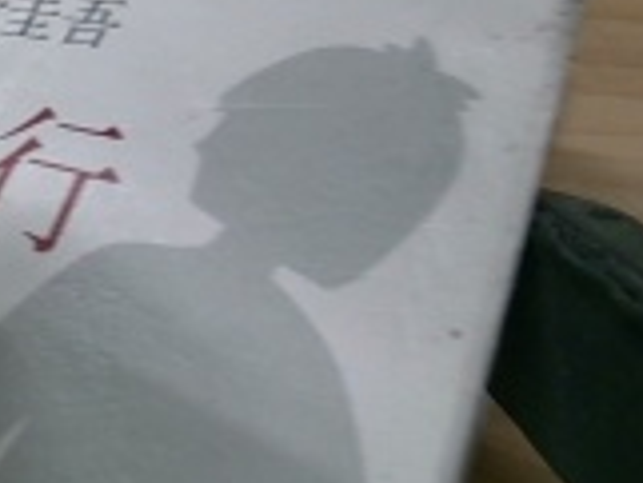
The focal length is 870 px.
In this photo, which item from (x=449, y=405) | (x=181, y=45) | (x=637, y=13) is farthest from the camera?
(x=637, y=13)

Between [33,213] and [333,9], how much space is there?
42 millimetres

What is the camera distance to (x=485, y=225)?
0.088 metres

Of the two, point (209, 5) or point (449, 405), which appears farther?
point (209, 5)

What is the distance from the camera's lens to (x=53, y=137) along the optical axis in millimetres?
97

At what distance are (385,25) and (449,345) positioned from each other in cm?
3.8

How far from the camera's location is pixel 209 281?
0.087 m

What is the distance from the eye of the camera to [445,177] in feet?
0.298

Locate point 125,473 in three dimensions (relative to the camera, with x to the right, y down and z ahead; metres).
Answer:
(-0.018, 0.021, 0.079)

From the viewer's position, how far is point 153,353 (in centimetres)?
8.4

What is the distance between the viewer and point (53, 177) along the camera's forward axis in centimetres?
9.5

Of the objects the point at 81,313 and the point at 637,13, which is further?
the point at 637,13

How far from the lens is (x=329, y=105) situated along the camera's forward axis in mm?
96

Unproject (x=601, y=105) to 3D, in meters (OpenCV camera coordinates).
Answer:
(0.044, -0.022, 0.153)

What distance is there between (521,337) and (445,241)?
14 millimetres

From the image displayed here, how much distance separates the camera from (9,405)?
0.083m

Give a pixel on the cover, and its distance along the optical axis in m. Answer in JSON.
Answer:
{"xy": [133, 197], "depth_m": 0.093}
